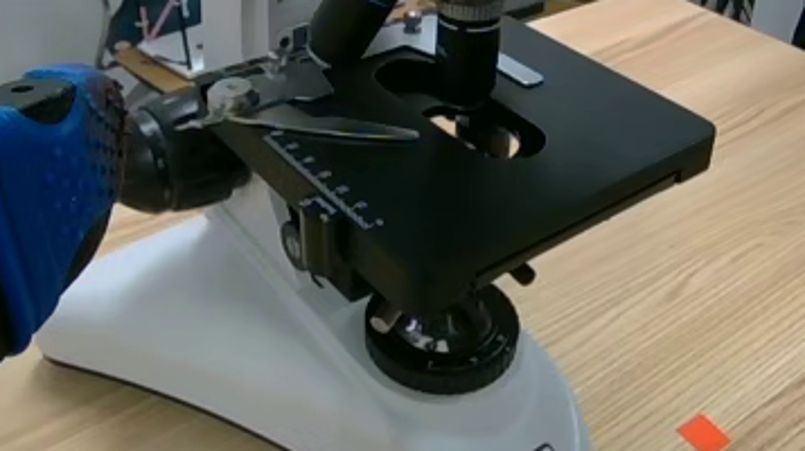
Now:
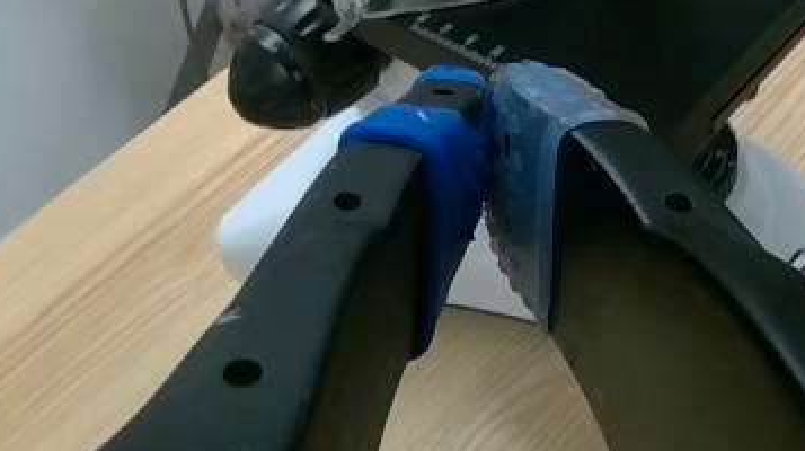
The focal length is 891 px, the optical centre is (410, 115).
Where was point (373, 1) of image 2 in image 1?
[240, 107]
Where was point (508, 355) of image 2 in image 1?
out of view
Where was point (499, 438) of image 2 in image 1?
out of view
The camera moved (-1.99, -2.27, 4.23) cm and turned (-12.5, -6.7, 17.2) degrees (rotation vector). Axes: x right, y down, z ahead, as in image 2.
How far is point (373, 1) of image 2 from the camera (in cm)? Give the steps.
In image 1: (240, 107)
Lens distortion: small
Corrected for the turn = (240, 107) rotated by (12.5, 6.7, -17.2) degrees = (319, -50)
Parallax in x = 319 - 373 = -54 px
Pixels from centre = 319 - 410 = -91 px
Depth = (focal length * move right - pixels from centre * move ahead) / parallax = (891 * (-1.99) - (-91) * 4.23) / (-54) = (-1773.09 - (-384.93)) / (-54) = -1388.16 / (-54) = 25.7 cm
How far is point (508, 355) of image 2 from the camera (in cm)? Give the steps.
In image 1: out of view, so can't triangulate
Depth: about 38.5 cm
